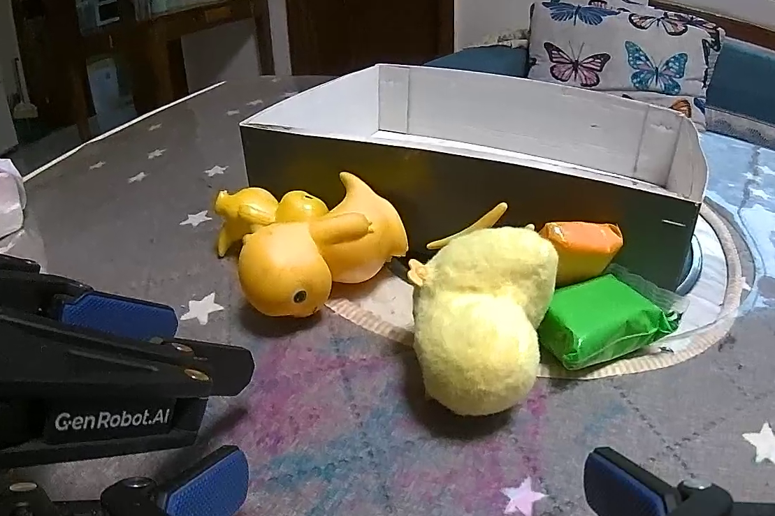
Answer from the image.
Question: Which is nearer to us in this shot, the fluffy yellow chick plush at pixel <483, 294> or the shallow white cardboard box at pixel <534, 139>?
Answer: The fluffy yellow chick plush

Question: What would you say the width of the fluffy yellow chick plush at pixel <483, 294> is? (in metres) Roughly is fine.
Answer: 0.05 m

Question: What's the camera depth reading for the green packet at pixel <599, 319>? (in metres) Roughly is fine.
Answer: 0.22 m

